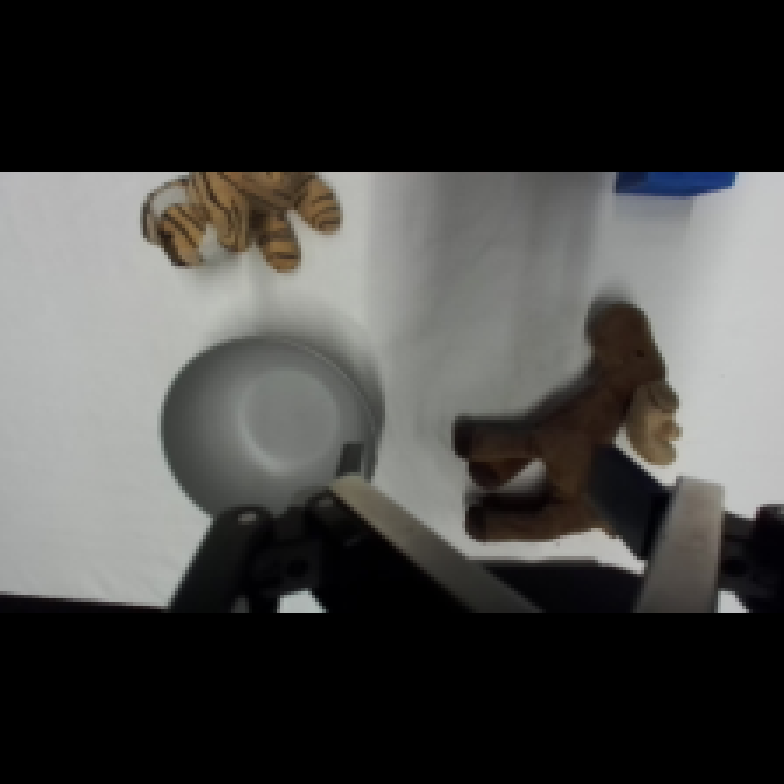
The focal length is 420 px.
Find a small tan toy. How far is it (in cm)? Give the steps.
Pixel: (197, 215)
Edge pixels: (145, 222), (337, 222)
Apparent span = 337 - 145 = 192 px
Physical span: about 13.5 cm
Distance from the camera = focal length * physical span / apparent span = 420 * 13.5 / 192 = 29.5 cm
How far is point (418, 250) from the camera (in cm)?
34.4
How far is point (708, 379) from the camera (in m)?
0.355
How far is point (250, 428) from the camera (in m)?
0.394
